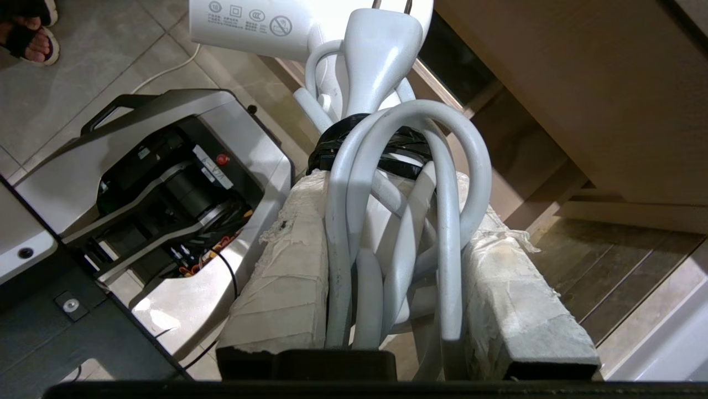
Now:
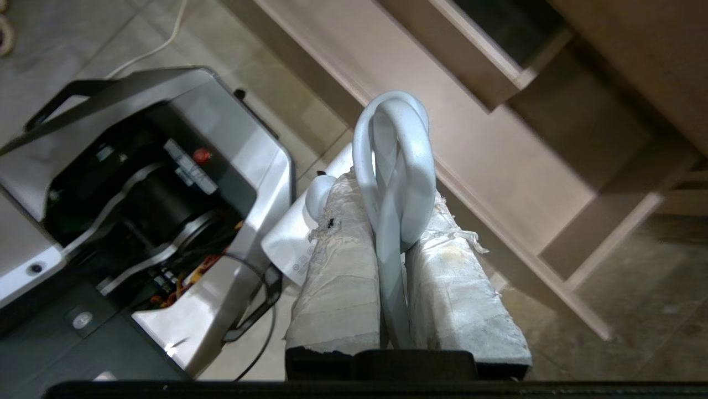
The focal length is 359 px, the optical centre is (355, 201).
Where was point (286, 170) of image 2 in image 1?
[288, 172]
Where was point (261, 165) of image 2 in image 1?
[268, 167]
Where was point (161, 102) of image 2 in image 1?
[191, 116]
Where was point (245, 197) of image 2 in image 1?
[254, 192]
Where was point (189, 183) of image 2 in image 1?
[212, 179]
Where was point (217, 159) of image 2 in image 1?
[234, 162]
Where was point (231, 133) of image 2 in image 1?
[244, 141]
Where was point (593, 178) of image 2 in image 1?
[521, 190]
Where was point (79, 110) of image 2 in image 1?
[125, 118]
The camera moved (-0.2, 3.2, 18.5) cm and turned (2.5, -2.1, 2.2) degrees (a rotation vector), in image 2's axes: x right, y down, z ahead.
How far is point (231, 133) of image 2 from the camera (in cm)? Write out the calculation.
Match in image 1: (244, 141)
Lens distortion: small
Without the rotation = (244, 141) rotated by (-2.5, 2.1, -2.2) degrees = (257, 162)
Parallax in y = 162 − 133 = 29 px
Pixels from centre = 162 − 201 = -39 px
Depth = (focal length × move down − pixels from centre × move ahead) / parallax = (359 × 3.2 − (-39) × 18.5) / 29 = (1148.8 − (-721.5)) / 29 = 1870.3 / 29 = 64.5 cm
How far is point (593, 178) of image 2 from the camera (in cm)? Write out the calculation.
Match in image 1: (521, 190)
Lens distortion: small
Without the rotation = (521, 190) rotated by (-2.5, 2.1, -2.2) degrees = (537, 199)
Parallax in x = 537 − 593 = -56 px
Pixels from centre = 537 − 355 = 182 px
Depth = (focal length × move right − pixels from centre × move ahead) / parallax = (359 × (-0.2) − 182 × 18.5) / (-56) = (-71.8 − 3367) / (-56) = -3438.8 / (-56) = 61.4 cm
